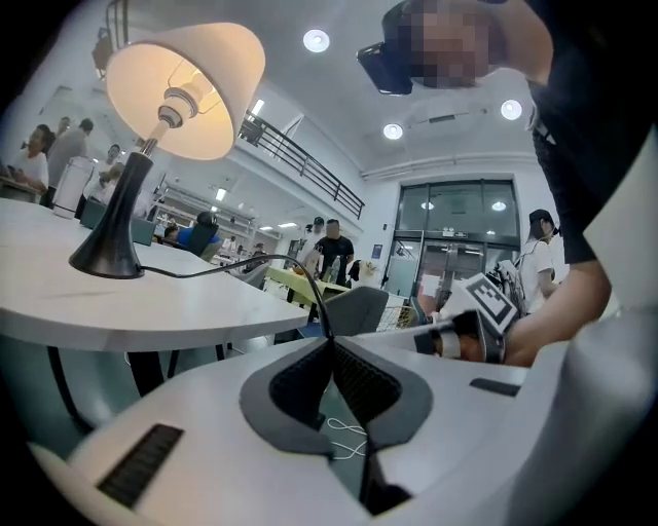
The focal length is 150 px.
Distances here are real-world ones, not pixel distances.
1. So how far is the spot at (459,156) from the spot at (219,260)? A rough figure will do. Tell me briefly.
roughly 6.2 m
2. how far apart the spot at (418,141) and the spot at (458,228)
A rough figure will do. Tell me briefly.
It comes to 2.4 m.
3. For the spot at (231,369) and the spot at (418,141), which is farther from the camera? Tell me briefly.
My answer is the spot at (418,141).
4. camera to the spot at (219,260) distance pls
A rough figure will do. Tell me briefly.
The camera is 3.0 m from the spot at (219,260).
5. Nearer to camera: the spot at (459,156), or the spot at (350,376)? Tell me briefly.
The spot at (350,376) is the nearer one.
